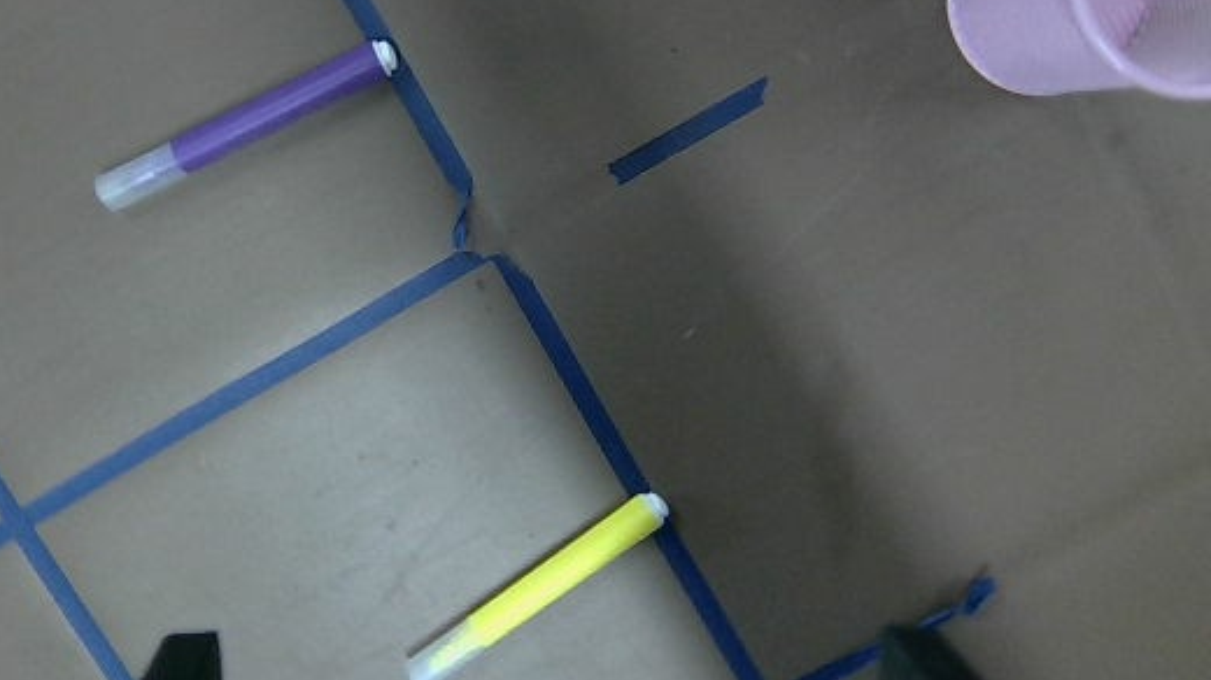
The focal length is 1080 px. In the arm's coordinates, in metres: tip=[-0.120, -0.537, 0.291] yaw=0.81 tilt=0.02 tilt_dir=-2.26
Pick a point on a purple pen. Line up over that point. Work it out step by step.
Purple pen: at (369, 64)
Where the gripper would land: (518, 318)
Offset right in the picture ≈ -0.060 m
Offset up in the picture ≈ 0.106 m
Picture right, in the arm's axes = (cos(yaw), sin(yaw)) = (cos(0.81), sin(0.81)) = (0.689, 0.724)
Picture up, in the arm's axes = (-sin(yaw), cos(yaw)) = (-0.724, 0.689)
Move = offset right * picture right + offset up * picture up = -0.060 * (0.689, 0.724) + 0.106 * (-0.724, 0.689) = (-0.118, 0.030) m
Target = tip + move = (-0.120, -0.537) + (-0.118, 0.030) = (-0.238, -0.507) m
Distance to move = sqrt((-0.118)^2 + 0.030^2) = 0.122 m
Lined up already (within 0.02 m)? 0.122 >= 0.02, so no
